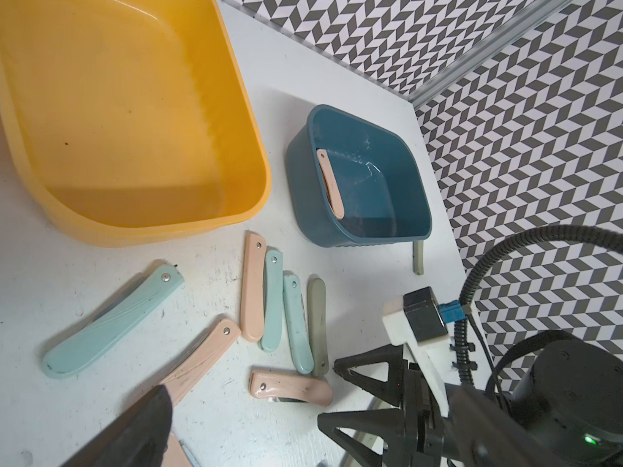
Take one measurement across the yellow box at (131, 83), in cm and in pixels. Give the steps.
Actual size ≈ 18.0 cm
Endpoints: (1, 117), (234, 57)
Size in pixels = √((234 − 1)² + (117 − 57)²) = 241 px
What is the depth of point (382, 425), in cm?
22.8
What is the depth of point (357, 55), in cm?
57.2
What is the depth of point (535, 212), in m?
0.611
